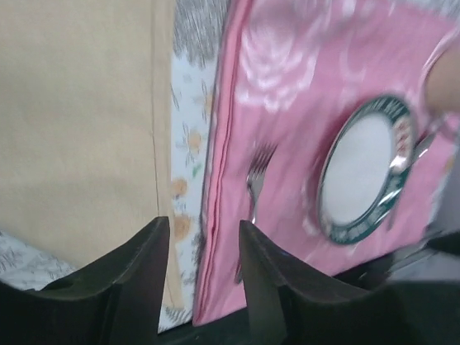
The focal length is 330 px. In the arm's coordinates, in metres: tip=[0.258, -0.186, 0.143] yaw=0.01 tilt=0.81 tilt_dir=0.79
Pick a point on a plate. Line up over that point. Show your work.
Plate: pixel (367, 165)
Where the gripper would land: (107, 166)
Gap right in the picture: about 0.341 m
Gap up in the picture: about -0.049 m
Picture right, in the arm's axes = (cos(yaw), sin(yaw)) = (cos(0.01), sin(0.01)) = (1.000, 0.010)
Picture up, in the arm's axes = (-sin(yaw), cos(yaw)) = (-0.010, 1.000)
Move = gap right * picture right + gap up * picture up = 0.341 * (1.000, 0.010) + (-0.049) * (-0.010, 1.000) = (0.341, -0.046) m
Target = tip + move = (0.258, -0.186) + (0.341, -0.046) = (0.599, -0.232) m
Distance to move = sqrt(0.341^2 + (-0.046)^2) = 0.344 m
Lined up already (within 0.02 m)? 0.344 >= 0.02, so no
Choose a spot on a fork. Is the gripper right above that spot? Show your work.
Fork: pixel (264, 153)
Where the gripper would land: (107, 166)
Gap right in the picture: about 0.152 m
Gap up in the picture: about -0.009 m (measured in the arm's xy plane; from this camera angle, the point appears above the landing spot)
Picture right, in the arm's axes = (cos(yaw), sin(yaw)) = (cos(0.01), sin(0.01)) = (1.000, 0.010)
Picture up, in the arm's axes = (-sin(yaw), cos(yaw)) = (-0.010, 1.000)
Move = gap right * picture right + gap up * picture up = 0.152 * (1.000, 0.010) + (-0.009) * (-0.010, 1.000) = (0.152, -0.007) m
Target = tip + move = (0.258, -0.186) + (0.152, -0.007) = (0.410, -0.193) m
Distance to move = sqrt(0.152^2 + (-0.007)^2) = 0.152 m
Lined up (within 0.02 m)? 0.152 >= 0.02, so no
